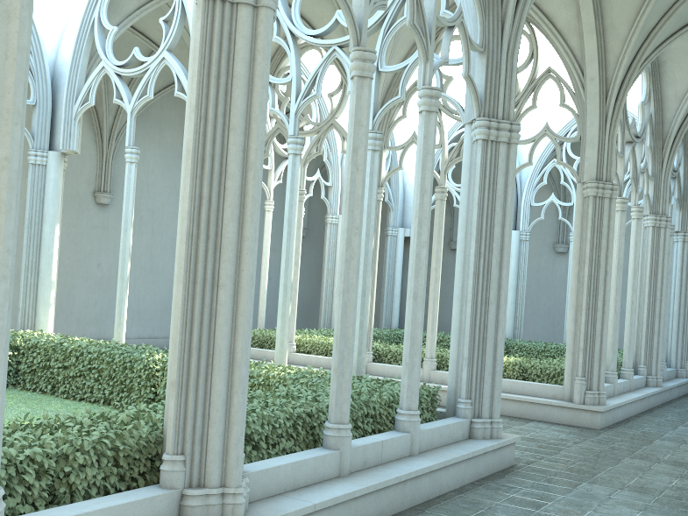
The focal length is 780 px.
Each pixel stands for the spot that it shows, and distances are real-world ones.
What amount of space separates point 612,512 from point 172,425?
4.58 metres

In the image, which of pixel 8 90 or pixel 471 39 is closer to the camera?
pixel 8 90

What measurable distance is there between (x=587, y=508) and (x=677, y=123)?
37.7 ft

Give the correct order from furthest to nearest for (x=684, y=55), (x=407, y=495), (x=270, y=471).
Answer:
(x=684, y=55), (x=407, y=495), (x=270, y=471)

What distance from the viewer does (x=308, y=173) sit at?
26706 mm

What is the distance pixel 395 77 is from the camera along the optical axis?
50.6ft

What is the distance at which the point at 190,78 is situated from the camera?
549cm

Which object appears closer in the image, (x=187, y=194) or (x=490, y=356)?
(x=187, y=194)

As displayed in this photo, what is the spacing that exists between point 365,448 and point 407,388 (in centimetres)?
98

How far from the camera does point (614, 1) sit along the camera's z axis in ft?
40.6

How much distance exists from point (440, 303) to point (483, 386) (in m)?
19.7

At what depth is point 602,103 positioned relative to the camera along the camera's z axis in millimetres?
12980

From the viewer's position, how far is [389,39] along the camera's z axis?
1015cm

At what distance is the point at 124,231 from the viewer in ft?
41.6

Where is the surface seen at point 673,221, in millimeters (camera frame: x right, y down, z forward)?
(8411, -938, 19764)

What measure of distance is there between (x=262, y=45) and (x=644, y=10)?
8987 mm

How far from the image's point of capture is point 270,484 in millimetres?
5829

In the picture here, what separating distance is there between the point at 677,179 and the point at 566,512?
46.3 feet

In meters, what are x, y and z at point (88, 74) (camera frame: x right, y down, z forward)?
(-4.48, -3.22, 13.86)

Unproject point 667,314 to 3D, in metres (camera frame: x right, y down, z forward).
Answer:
(7.66, 1.33, 18.26)

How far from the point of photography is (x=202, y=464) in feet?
16.8

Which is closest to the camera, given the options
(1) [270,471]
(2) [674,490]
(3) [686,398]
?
(1) [270,471]
